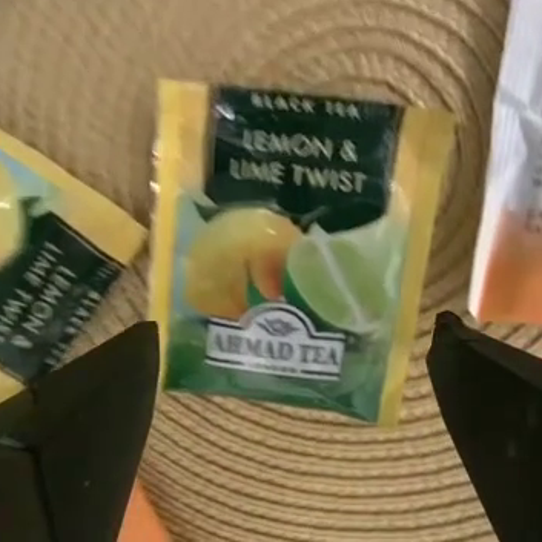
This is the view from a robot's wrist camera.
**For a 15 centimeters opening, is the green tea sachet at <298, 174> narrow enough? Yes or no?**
yes

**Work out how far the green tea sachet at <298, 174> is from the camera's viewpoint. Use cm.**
11.8

